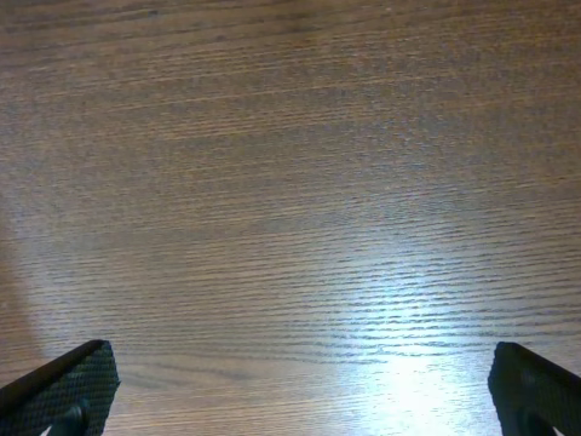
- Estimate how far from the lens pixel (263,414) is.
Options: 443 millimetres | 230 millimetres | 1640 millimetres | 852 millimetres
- 230 millimetres
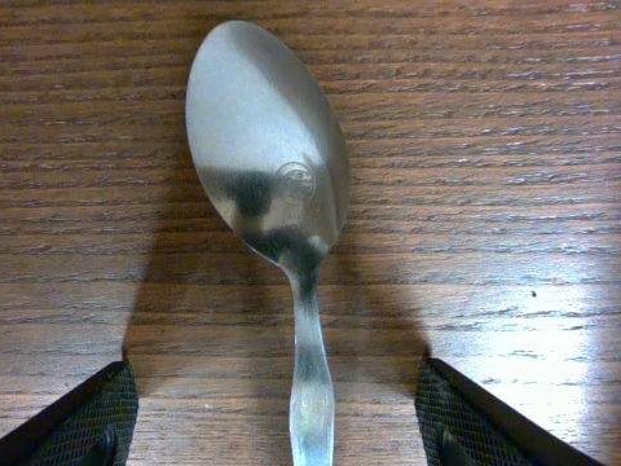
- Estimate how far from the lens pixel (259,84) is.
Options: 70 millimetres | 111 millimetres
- 70 millimetres
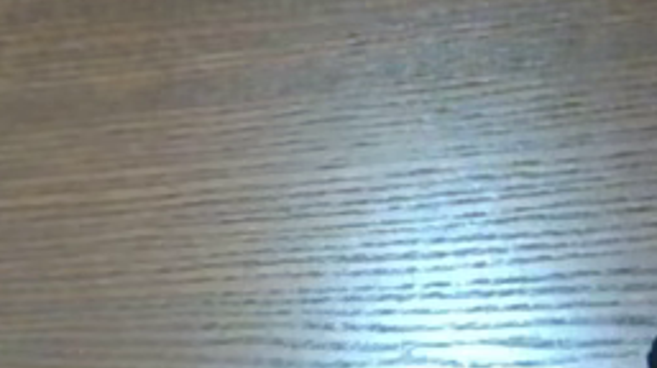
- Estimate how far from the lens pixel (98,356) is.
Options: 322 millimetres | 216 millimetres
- 216 millimetres
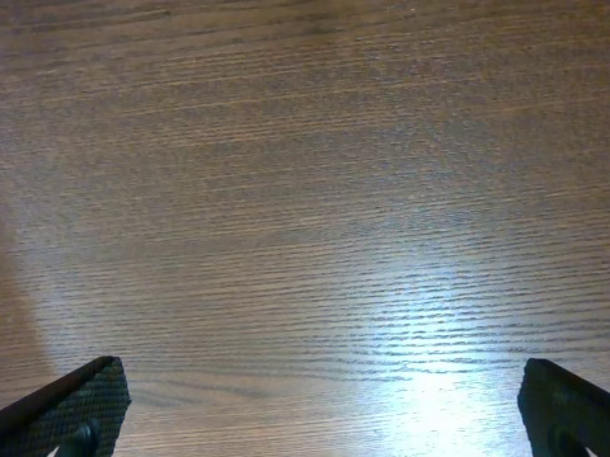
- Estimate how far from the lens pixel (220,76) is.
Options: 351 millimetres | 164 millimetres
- 164 millimetres
